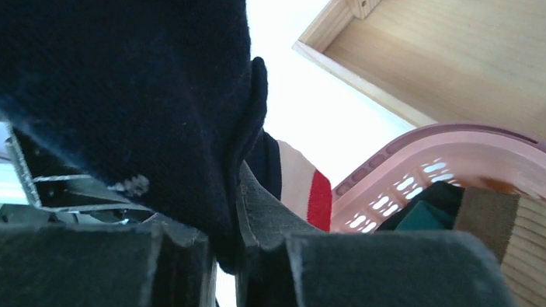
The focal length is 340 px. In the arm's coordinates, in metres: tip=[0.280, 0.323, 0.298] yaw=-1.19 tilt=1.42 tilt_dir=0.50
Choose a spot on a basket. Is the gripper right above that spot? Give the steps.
Basket: pixel (470, 155)
Where the gripper would land: (330, 209)
Error right in the picture ≈ 0.089 m
Error up in the picture ≈ 0.025 m
Picture right, in the arm's axes = (cos(yaw), sin(yaw)) = (cos(-1.19), sin(-1.19)) = (0.372, -0.928)
Picture up, in the arm's axes = (-sin(yaw), cos(yaw)) = (0.928, 0.372)
Move = error right × picture right + error up × picture up = 0.089 × (0.372, -0.928) + 0.025 × (0.928, 0.372) = (0.056, -0.073) m
Goal = tip + move = (0.280, 0.323) + (0.056, -0.073) = (0.336, 0.250) m
Distance to move = √(0.056² + (-0.073)²) = 0.092 m
Lined up (within 0.02 m)? 0.092 ≥ 0.02, so no
